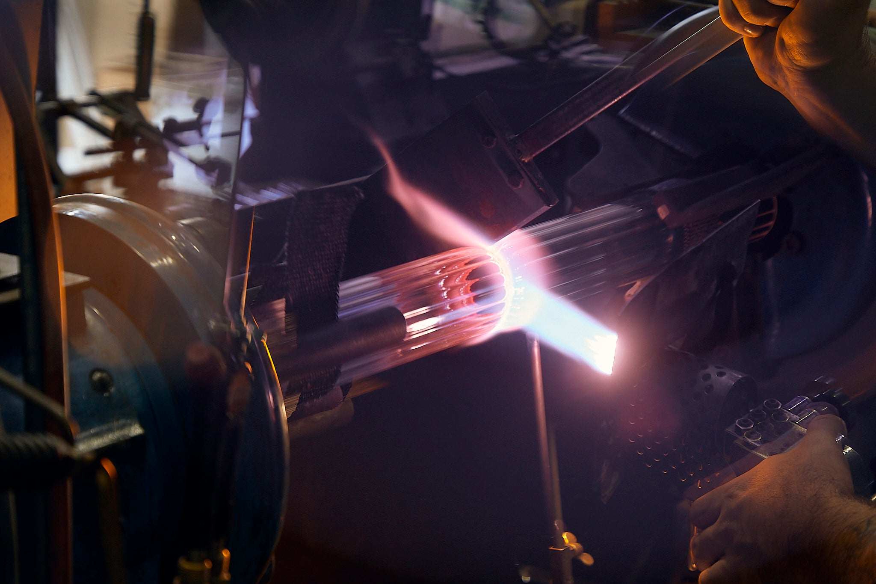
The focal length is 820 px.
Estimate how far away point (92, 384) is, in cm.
45.1
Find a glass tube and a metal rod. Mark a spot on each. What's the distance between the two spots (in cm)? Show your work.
Glass tube: at (506, 277), depth ≈ 69.1 cm
Metal rod: at (631, 77), depth ≈ 66.6 cm
Difference across the image ≈ 18.9 cm
Depth difference = 69.1 - 66.6 = 2.5 cm
Straight-line distance = √(difference across the image² + depth difference²) = √(18.9² + 2.5²) = 19.1 cm
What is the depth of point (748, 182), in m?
0.859
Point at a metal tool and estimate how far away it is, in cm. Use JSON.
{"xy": [507, 158], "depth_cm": 64.9}
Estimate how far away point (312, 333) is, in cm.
54.3
